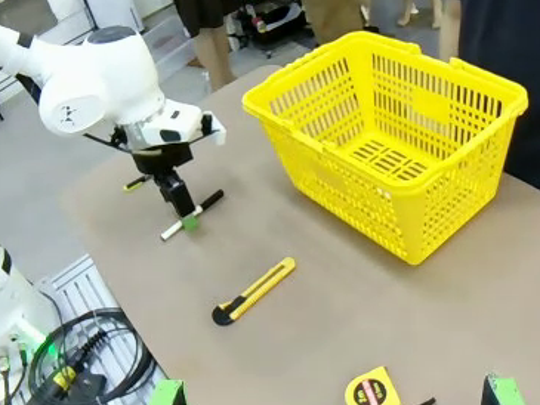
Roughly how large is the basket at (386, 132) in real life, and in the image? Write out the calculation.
Physical size: about 37.1 cm
Edges: (295, 62), (494, 194)
Apparent size = sqrt((494 - 295)^2 + (194 - 62)^2) = 239 px
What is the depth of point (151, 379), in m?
0.858
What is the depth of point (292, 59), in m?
3.131
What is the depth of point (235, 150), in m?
1.023
